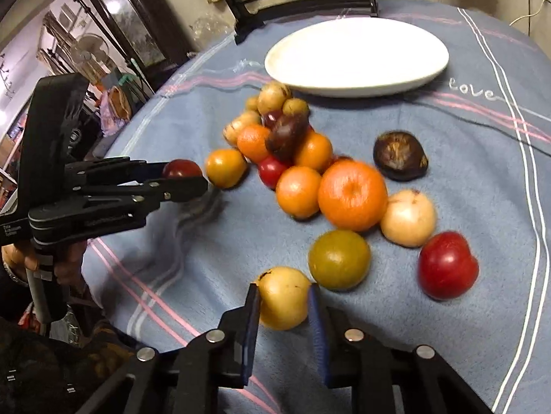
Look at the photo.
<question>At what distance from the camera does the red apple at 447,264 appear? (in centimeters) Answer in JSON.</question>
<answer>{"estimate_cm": 10.8}</answer>
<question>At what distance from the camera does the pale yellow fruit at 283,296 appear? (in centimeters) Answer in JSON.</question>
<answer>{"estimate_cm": 12.8}</answer>
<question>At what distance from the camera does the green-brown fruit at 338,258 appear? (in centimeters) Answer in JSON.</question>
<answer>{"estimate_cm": 13.3}</answer>
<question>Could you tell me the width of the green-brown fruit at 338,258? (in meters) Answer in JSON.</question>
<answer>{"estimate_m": 0.039}</answer>
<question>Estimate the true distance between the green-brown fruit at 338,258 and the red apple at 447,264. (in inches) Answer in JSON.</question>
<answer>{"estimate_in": 2.5}</answer>
